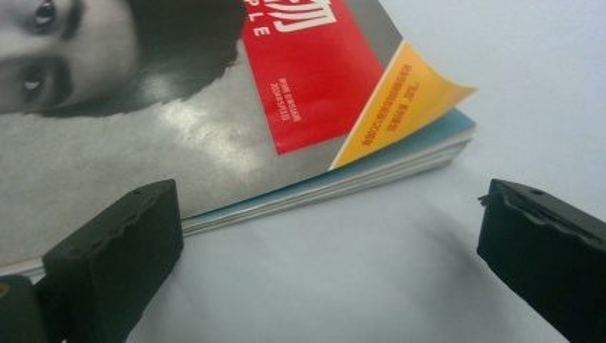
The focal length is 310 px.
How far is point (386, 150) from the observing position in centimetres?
11.3

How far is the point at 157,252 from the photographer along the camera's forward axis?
0.243 ft

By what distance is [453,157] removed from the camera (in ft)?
0.38

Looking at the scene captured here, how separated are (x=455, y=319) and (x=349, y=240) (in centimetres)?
3.9

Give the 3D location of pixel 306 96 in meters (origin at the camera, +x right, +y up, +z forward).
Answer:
(0.002, 0.029, 0.122)

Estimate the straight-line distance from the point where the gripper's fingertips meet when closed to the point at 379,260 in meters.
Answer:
0.03

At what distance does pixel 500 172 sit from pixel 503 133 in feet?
0.06

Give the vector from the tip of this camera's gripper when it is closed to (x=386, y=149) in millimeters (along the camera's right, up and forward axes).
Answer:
(22, 14, 1)

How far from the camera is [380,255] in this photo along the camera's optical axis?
10.1 cm

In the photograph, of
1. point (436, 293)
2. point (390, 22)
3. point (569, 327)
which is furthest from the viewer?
point (390, 22)

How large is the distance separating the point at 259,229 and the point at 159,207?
3.6 centimetres

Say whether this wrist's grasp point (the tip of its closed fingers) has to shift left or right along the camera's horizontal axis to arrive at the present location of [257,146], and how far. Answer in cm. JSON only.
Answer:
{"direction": "left", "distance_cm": 2.5}

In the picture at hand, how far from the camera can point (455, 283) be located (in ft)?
0.32

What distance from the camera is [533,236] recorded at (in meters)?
0.07

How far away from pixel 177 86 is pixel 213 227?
0.196 ft

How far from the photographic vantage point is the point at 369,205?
0.11 m

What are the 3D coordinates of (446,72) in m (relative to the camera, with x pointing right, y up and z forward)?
(0.061, 0.042, 0.132)

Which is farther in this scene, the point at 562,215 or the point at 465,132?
the point at 465,132

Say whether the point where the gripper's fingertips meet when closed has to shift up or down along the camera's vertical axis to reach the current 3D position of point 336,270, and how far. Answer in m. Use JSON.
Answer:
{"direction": "down", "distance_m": 0.025}

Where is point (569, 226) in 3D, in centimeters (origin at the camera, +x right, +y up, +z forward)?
(5.5, -1.1, 6.3)

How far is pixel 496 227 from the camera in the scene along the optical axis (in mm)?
77

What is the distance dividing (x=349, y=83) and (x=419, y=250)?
6.9cm

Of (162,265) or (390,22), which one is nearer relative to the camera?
(162,265)

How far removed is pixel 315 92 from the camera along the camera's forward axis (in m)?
0.12

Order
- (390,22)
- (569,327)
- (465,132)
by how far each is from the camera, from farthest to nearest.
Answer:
(390,22)
(465,132)
(569,327)

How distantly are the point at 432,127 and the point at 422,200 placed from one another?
0.03 m

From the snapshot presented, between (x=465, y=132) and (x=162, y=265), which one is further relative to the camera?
(x=465, y=132)
